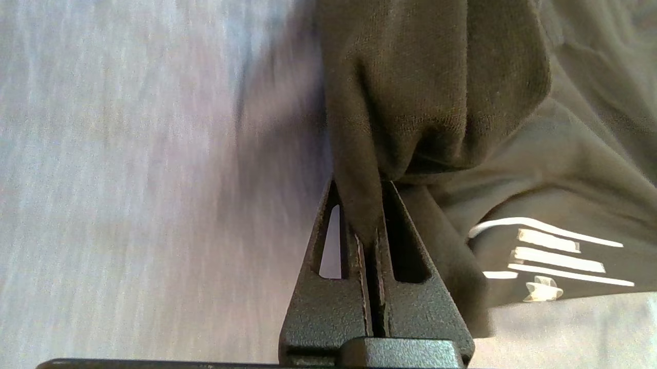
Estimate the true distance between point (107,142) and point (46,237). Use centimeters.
roughly 3.7cm
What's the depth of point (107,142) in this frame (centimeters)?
roughly 11.9cm
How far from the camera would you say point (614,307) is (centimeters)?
roughly 24.5cm
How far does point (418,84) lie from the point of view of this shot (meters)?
roughly 0.108m
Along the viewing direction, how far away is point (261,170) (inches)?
roughly 5.6in
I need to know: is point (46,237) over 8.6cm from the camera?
yep
